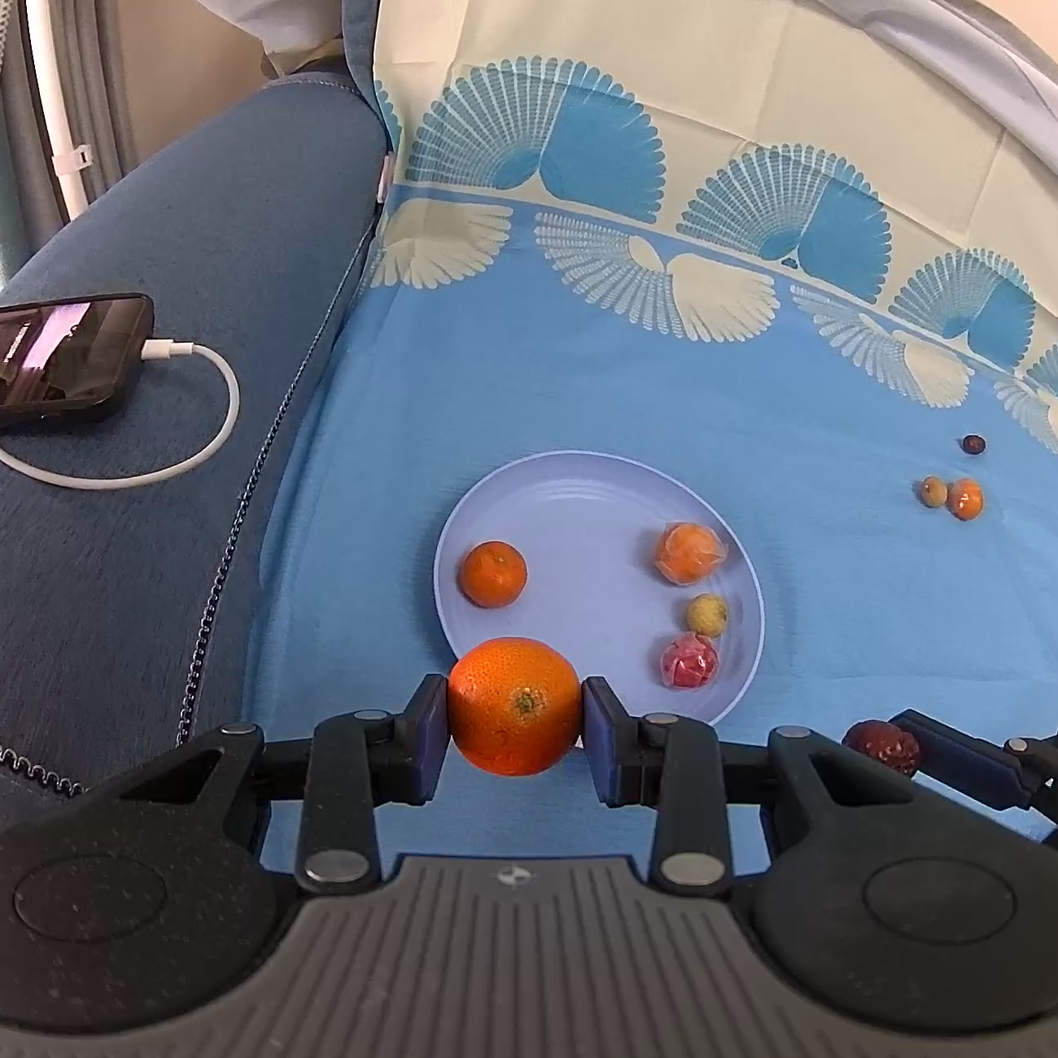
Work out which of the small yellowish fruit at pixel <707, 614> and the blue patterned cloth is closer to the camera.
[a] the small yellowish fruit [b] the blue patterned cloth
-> a
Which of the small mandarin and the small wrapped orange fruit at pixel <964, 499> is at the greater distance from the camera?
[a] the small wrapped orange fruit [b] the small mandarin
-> a
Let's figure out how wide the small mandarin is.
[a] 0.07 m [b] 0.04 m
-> b
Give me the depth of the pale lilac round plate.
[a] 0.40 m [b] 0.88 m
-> a
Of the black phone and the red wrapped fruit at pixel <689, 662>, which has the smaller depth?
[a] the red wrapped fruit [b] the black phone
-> b
